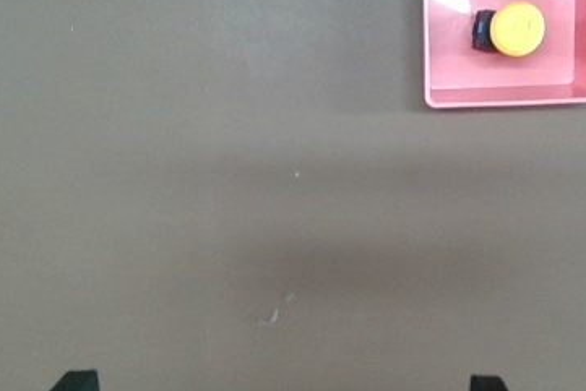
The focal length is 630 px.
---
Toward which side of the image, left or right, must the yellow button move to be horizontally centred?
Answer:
left
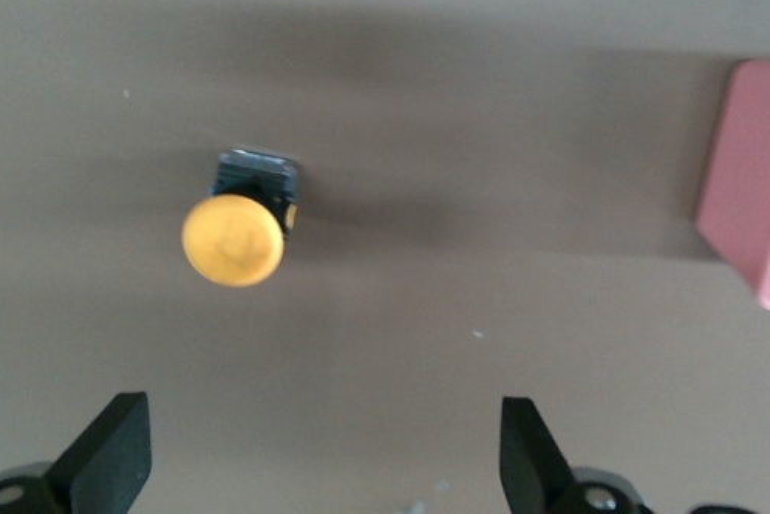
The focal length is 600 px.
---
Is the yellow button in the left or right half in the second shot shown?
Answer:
left
